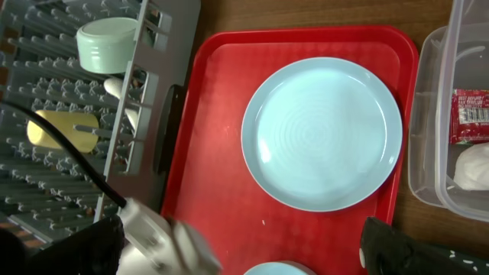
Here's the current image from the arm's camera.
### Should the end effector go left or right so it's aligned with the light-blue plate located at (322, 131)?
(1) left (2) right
2

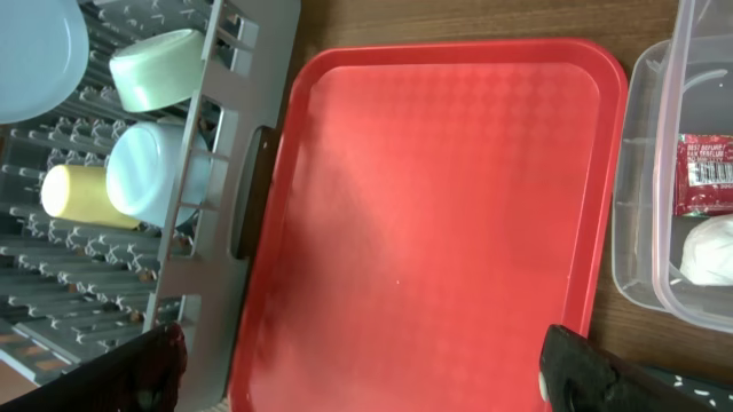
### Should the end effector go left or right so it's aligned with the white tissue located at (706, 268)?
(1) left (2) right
2

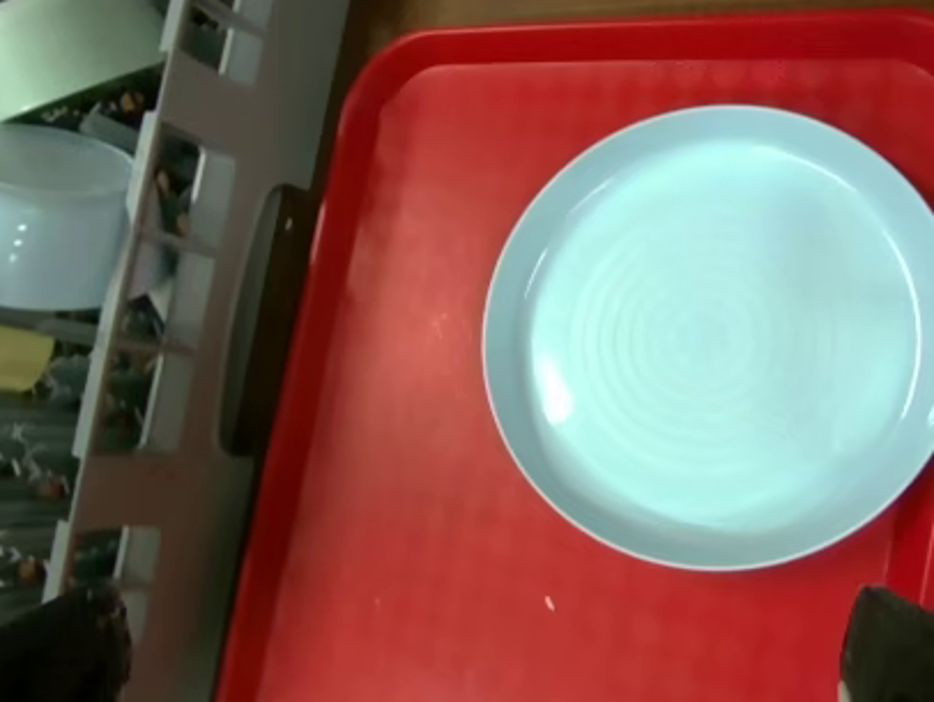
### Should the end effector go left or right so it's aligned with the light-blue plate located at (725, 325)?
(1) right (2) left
1

